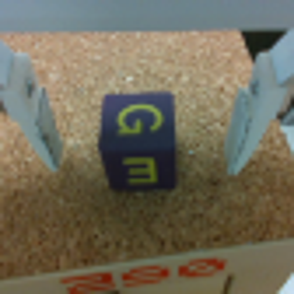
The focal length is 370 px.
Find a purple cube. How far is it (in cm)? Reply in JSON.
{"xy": [145, 145], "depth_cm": 16.4}
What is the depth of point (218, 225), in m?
0.169
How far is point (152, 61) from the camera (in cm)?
23.6
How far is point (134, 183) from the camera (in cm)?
18.3
